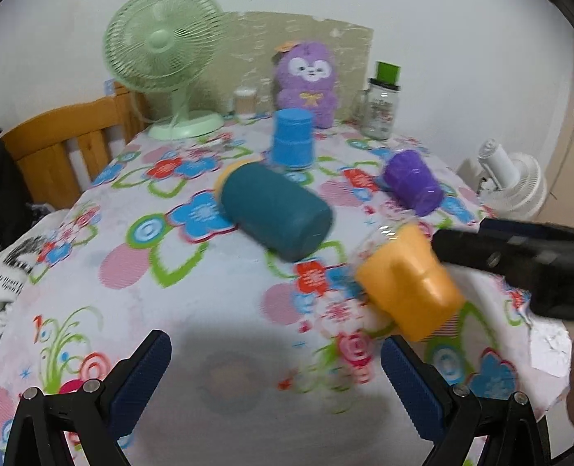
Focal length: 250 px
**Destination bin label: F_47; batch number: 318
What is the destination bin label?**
F_47

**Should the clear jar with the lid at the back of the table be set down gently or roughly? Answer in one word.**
Gently

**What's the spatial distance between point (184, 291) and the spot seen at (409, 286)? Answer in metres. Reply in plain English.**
Going straight from point (184, 291) to the spot seen at (409, 286) covers 0.171 m.

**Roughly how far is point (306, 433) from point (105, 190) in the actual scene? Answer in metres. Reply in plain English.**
Measured in 3D, the distance from point (306, 433) to point (105, 190) is 0.390 m.

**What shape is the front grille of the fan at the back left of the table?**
The fan's front grille is round.

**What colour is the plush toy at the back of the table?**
The plush toy is purple.

